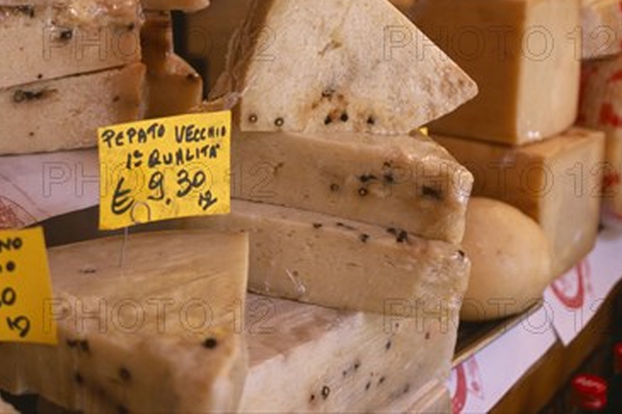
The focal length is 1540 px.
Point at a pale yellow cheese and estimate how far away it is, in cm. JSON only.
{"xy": [508, 60], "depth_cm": 140.6}
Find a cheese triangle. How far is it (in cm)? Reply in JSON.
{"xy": [333, 53], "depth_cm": 114.1}
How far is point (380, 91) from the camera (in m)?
1.158
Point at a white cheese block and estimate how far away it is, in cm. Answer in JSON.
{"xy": [346, 261], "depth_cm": 110.5}
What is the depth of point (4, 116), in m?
1.190
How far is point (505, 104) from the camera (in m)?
1.424
